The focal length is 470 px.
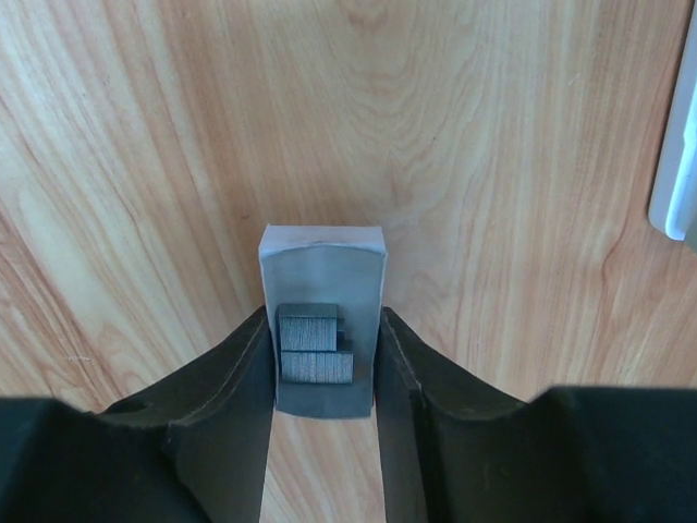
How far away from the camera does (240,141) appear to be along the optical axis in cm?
11.7

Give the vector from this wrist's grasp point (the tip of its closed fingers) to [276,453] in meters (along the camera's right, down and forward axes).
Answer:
(-0.016, 0.063, 0.044)

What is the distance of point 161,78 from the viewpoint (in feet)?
0.34

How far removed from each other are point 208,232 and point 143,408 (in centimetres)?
6.9

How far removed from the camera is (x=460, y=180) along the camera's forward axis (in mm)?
141

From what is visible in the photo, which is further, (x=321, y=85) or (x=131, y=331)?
(x=131, y=331)

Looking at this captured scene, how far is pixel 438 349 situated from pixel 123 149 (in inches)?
5.05

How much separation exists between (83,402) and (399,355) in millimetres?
115

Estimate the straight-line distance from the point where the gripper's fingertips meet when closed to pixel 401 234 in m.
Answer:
0.04

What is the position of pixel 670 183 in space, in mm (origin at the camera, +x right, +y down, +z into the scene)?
(101, -25, 151)

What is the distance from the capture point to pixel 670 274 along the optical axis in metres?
0.19

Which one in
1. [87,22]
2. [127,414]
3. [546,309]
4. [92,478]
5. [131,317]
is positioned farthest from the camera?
[546,309]

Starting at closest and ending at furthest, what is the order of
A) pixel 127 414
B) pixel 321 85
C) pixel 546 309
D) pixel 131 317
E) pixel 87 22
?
pixel 127 414
pixel 87 22
pixel 321 85
pixel 131 317
pixel 546 309

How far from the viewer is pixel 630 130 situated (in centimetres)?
14.6

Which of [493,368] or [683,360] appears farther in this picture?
[683,360]

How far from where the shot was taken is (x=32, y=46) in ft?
0.31

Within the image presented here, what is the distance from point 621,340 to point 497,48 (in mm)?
146

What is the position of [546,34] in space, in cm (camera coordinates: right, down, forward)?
(5.1, -5.9, 12.3)

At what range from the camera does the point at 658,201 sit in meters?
0.16

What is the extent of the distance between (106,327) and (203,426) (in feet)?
0.30

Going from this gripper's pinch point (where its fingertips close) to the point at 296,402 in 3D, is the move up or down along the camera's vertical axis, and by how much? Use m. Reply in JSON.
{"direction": "down", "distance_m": 0.023}

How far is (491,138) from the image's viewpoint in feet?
0.45

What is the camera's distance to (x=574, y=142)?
14.4cm

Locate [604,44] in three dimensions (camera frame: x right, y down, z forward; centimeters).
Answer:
(6.9, -5.9, 12.8)

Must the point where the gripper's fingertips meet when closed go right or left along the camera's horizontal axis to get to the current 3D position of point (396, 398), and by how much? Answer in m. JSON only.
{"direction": "right", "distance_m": 0.023}

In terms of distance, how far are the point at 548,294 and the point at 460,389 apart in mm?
113

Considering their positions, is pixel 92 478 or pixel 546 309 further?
pixel 546 309
